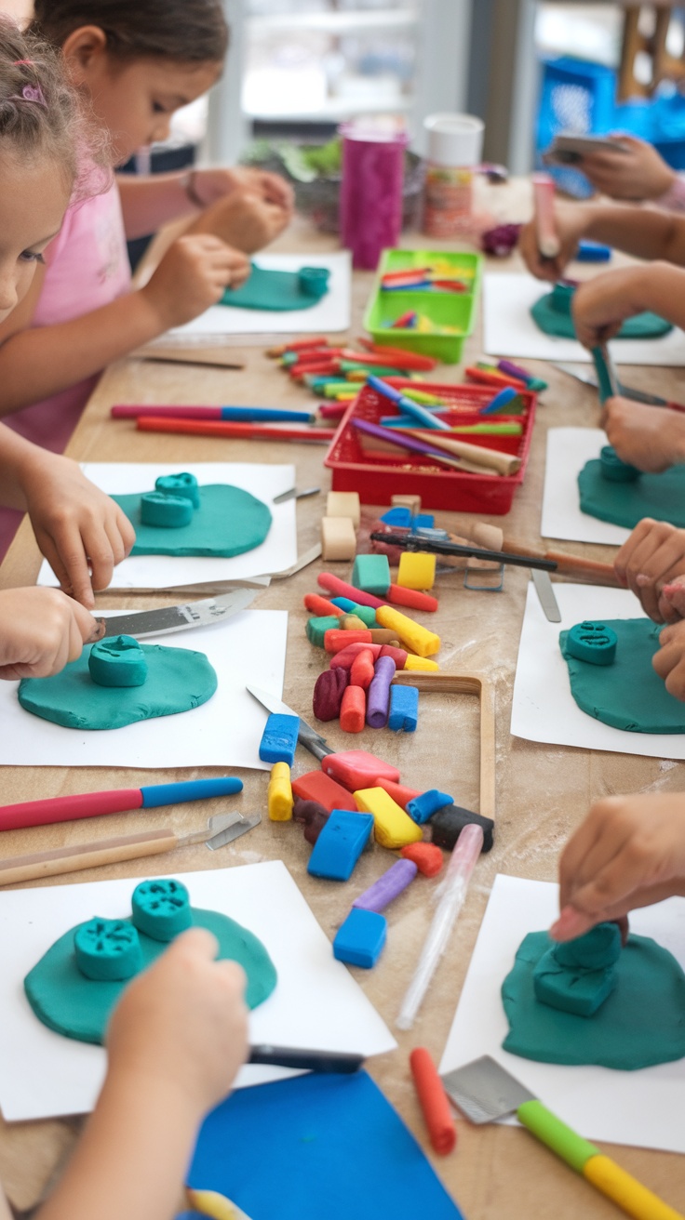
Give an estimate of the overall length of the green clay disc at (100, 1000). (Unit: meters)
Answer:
0.14
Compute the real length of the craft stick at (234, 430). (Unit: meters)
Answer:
0.17
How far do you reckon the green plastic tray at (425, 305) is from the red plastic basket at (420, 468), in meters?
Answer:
0.35
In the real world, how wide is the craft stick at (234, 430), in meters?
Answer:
0.01
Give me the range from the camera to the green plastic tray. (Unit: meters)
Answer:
1.70
